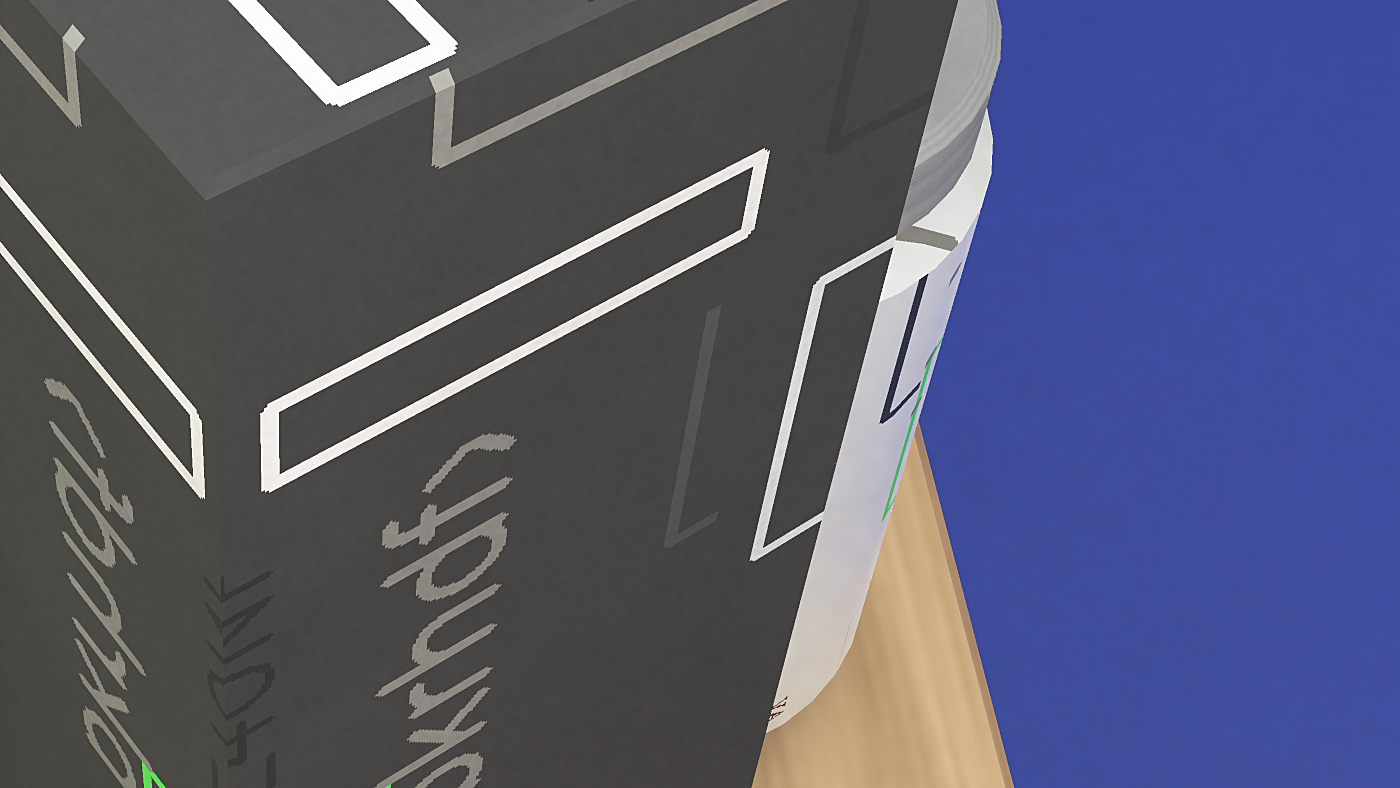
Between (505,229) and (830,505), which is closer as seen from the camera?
(505,229)

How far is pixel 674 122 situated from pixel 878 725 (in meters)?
0.20

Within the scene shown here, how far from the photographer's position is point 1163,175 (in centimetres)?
135.3

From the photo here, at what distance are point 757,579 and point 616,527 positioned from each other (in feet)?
0.11

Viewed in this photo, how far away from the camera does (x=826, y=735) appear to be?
14.93 inches

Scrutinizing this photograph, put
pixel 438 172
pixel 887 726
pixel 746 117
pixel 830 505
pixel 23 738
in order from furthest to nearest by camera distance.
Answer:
1. pixel 887 726
2. pixel 830 505
3. pixel 23 738
4. pixel 746 117
5. pixel 438 172

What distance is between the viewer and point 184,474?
188 mm

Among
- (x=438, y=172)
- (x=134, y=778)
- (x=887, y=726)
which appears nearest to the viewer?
(x=438, y=172)

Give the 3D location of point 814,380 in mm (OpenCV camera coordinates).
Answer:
(10, -1, 236)

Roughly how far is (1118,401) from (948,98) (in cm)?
97.9

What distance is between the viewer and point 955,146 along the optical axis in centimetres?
29.3

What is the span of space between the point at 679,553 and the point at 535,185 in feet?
0.22

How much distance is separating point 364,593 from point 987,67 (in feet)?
0.39

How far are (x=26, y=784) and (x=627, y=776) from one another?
0.06m

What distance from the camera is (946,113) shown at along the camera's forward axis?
0.29 meters

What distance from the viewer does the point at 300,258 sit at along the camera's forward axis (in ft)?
0.56

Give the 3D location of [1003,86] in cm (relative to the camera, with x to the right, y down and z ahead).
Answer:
(15.8, -16.0, 138.0)

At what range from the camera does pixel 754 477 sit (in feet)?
0.80

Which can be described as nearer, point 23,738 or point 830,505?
point 23,738

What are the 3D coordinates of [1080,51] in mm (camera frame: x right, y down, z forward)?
(202, -182, 1404)

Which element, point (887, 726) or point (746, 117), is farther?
point (887, 726)

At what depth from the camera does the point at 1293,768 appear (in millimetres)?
1137

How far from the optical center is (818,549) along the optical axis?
13.27 inches
